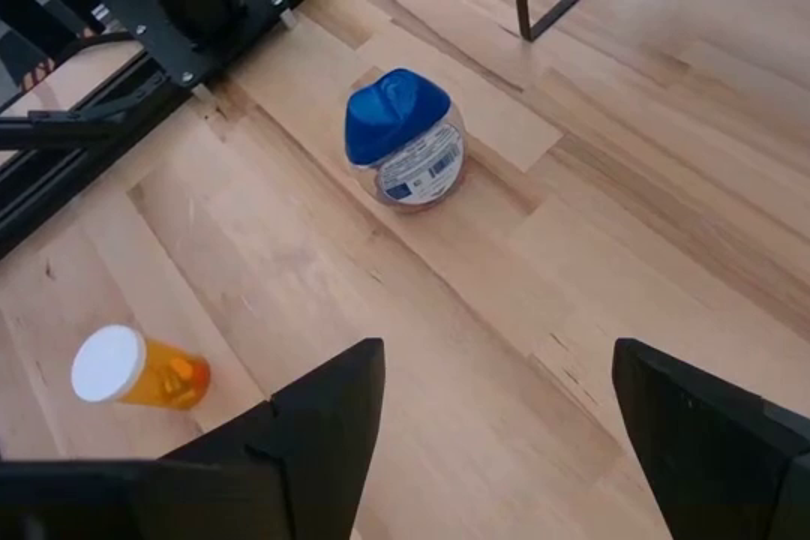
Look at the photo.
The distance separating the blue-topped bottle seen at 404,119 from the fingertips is 197 mm.
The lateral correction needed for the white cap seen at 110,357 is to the left.
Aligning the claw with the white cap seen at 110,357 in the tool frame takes 212 mm left and 88 mm down.
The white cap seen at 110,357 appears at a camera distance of 281 mm.
